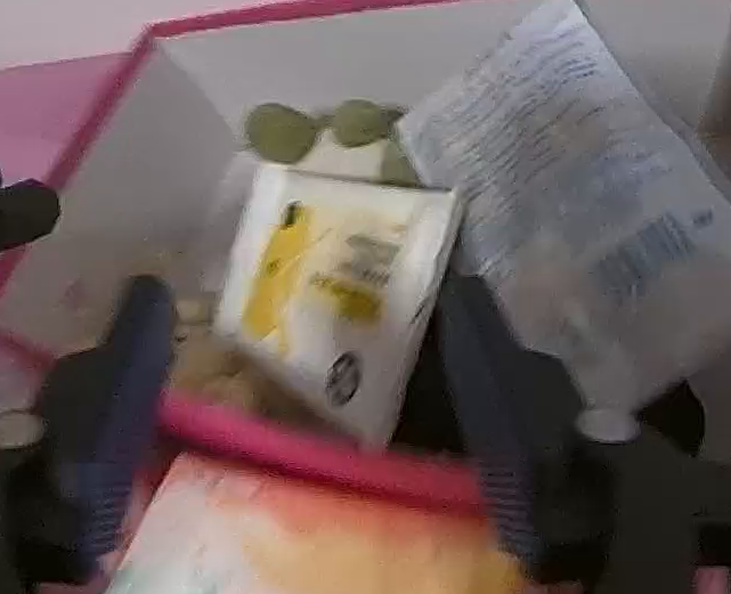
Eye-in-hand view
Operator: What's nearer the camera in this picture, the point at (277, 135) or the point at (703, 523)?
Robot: the point at (703, 523)
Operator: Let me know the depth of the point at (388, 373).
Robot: about 19.6 cm
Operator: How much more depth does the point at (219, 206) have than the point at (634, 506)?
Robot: about 30.7 cm
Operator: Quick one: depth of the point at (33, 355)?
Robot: about 23.5 cm
